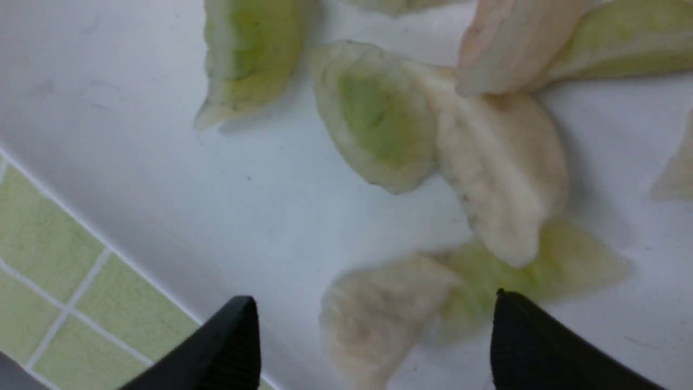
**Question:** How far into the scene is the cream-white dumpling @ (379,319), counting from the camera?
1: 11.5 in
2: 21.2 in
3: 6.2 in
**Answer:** 3

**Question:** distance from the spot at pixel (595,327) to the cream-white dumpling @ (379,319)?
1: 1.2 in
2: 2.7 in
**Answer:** 2

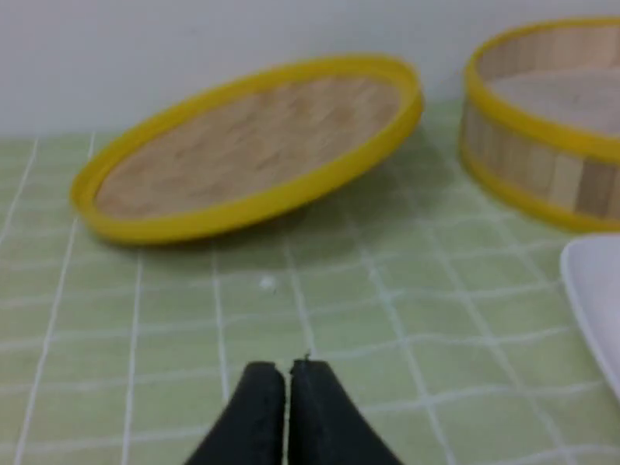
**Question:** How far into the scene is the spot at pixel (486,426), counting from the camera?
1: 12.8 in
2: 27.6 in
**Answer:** 1

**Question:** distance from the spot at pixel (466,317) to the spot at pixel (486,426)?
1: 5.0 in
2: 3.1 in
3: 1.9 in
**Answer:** 2

